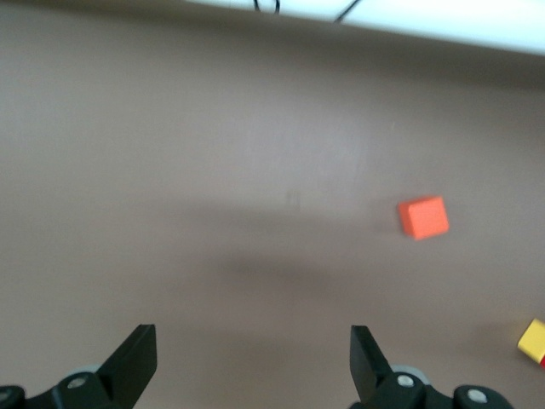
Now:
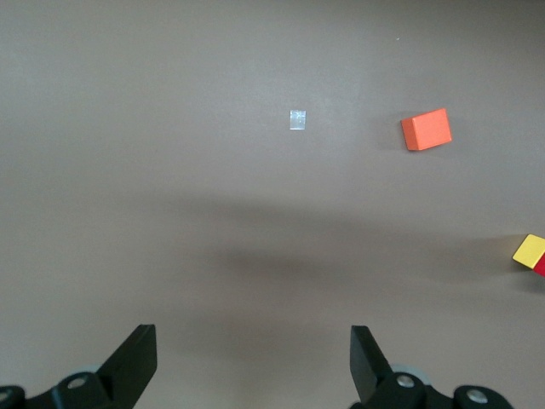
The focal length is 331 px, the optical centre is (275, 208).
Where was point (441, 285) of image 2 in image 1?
[441, 371]
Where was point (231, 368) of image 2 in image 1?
out of view
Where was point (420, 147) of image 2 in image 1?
[417, 235]
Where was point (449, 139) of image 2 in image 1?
[446, 229]
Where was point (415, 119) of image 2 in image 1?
[412, 206]
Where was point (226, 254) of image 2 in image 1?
[218, 331]
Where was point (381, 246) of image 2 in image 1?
[377, 329]
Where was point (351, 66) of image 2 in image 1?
[347, 148]
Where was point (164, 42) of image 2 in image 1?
[163, 121]
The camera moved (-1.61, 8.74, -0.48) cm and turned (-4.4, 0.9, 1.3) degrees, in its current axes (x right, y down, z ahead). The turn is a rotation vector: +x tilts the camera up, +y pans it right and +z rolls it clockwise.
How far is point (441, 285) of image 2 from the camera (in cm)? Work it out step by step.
In image 1: (441, 371)
Lens distortion: small
Corrected for the turn = (441, 371) rotated by (4.4, -0.9, -1.3) degrees = (432, 336)
Shift in y = 336 - 285 = 51 px
Pixels from centre = 336 - 208 = 128 px
Depth = (focal length · move down - pixels from centre · move ahead) / shift = (331 · 8.74 - 128 · (-0.48)) / 51 = (2892.94 - (-61.44)) / 51 = 2954.38 / 51 = 57.9 cm
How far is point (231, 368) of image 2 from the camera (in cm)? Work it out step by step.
In image 1: out of view, so can't triangulate
Depth ≈ 61.5 cm
